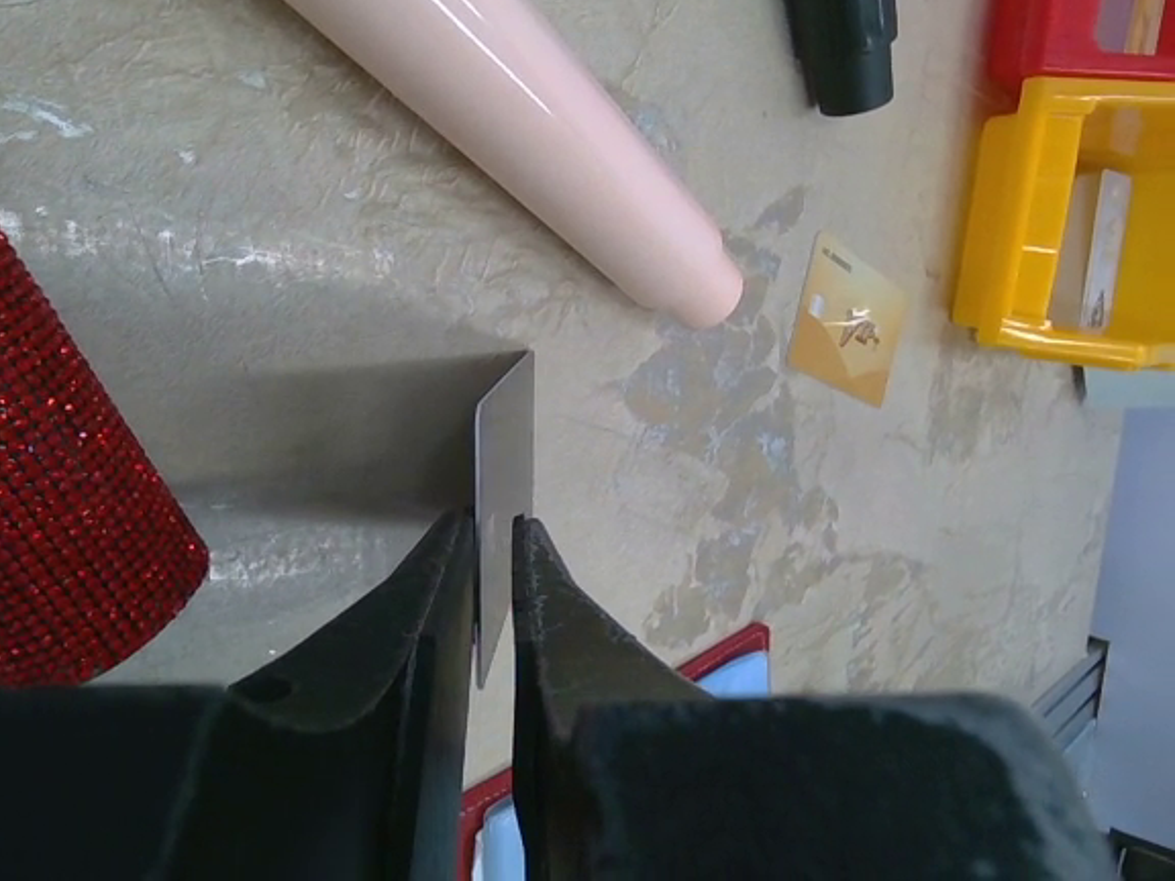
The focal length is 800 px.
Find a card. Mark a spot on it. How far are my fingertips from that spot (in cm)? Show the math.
Where the fingertips would meet: at (491, 529), depth ≈ 14.8 cm
Card: at (851, 308), depth ≈ 32.9 cm
Forward = object depth - fingertip depth = 32.9 - 14.8 = 18.1 cm
Right of the fingertips ≈ 14.0 cm
Down from the fingertips ≈ -6.2 cm
Total distance = √(forward² + right² + down²) = √(18.1² + 14.0² + (-6.2)²) = 23.7 cm
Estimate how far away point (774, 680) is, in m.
0.33
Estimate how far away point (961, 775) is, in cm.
3.1
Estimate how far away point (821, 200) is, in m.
0.30
